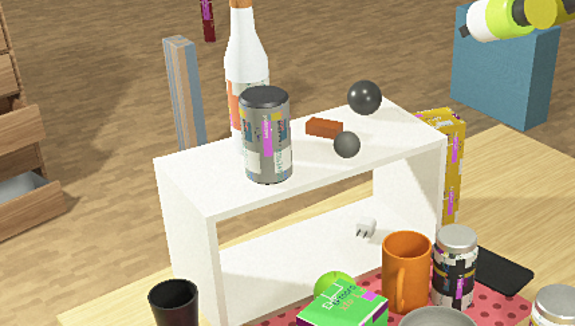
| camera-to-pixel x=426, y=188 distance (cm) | 120.8 |
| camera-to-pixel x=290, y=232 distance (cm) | 128.4 |
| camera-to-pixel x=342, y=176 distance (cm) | 106.6 |
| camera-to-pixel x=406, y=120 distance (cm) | 119.5 |
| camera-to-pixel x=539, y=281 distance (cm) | 115.0 |
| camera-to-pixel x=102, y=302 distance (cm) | 117.3 |
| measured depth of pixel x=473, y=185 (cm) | 140.8 |
